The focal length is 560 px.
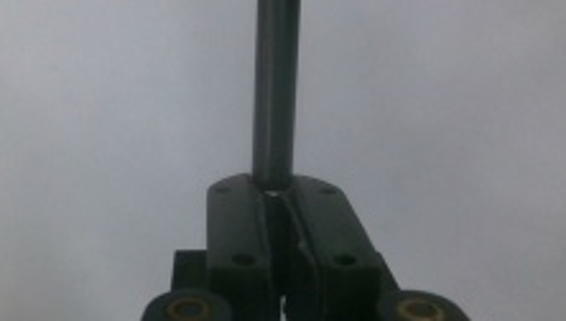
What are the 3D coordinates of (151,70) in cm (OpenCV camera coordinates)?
(-3.7, -2.5, 15.4)

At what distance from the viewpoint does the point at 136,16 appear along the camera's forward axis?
0.513 feet

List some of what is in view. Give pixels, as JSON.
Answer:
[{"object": "pen", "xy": [276, 36]}]

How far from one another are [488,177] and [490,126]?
0.013 m

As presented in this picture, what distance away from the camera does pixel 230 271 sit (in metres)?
0.074

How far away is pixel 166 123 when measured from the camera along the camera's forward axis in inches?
5.95

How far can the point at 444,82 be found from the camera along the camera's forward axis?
0.492ft

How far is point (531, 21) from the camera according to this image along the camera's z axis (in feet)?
0.497

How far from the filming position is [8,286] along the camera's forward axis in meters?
0.146

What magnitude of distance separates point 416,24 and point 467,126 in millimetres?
30

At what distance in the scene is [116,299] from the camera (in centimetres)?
14.4

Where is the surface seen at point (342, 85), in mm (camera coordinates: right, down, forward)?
(15, -20, 151)

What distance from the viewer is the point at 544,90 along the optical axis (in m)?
0.149

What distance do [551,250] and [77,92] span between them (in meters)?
0.131

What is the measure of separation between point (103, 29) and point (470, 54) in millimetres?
100
